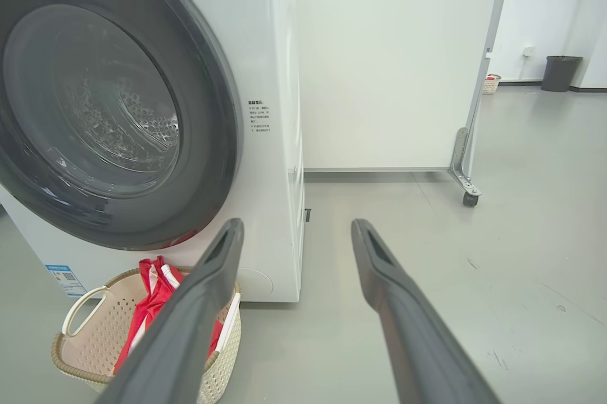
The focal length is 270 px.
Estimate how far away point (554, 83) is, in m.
2.445
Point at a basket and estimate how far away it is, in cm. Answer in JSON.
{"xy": [85, 349], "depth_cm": 47.2}
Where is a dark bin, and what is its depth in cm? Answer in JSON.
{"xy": [562, 65], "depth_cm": 233.9}
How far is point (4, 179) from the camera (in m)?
0.458
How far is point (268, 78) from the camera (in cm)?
37.3
